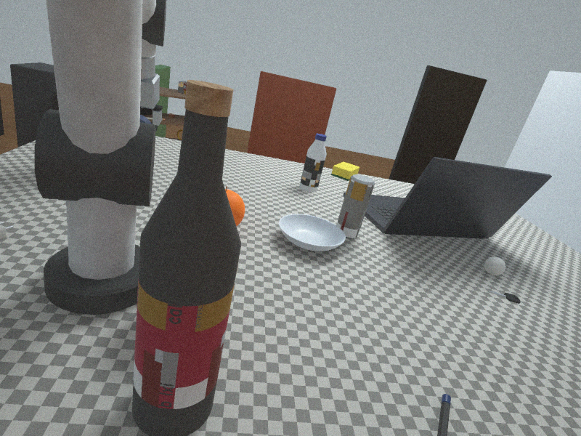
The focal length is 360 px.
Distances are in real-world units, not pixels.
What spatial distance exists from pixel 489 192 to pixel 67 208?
829mm

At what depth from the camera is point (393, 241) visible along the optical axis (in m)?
0.829

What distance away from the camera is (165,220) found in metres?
0.249

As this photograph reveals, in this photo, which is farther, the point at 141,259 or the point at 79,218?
the point at 79,218

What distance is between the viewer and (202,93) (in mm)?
224

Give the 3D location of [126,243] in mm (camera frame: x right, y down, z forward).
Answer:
(-204, 32, 447)

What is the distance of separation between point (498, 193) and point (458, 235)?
5.88 inches

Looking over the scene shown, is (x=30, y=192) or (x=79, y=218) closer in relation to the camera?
(x=79, y=218)

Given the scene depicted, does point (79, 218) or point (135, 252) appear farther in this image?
point (135, 252)

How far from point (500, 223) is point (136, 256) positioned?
0.880 metres

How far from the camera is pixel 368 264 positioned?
70.0 centimetres

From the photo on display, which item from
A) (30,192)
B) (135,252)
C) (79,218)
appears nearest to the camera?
(79,218)

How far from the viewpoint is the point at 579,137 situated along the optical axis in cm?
109.5

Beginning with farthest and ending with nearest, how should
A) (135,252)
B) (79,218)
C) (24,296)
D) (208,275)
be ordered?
(135,252), (24,296), (79,218), (208,275)

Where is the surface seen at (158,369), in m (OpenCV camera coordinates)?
(-0.106, 0.121, 0.287)

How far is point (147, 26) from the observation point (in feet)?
2.176

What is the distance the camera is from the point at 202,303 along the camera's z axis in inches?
10.48

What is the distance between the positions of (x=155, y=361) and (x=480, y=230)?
2.947 feet

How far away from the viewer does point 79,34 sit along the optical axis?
303mm

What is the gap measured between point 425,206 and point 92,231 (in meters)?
0.672

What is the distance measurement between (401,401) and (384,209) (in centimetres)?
62.6

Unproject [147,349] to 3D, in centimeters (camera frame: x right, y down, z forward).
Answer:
(-11.3, 10.4, 28.4)

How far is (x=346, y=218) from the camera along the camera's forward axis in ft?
2.535
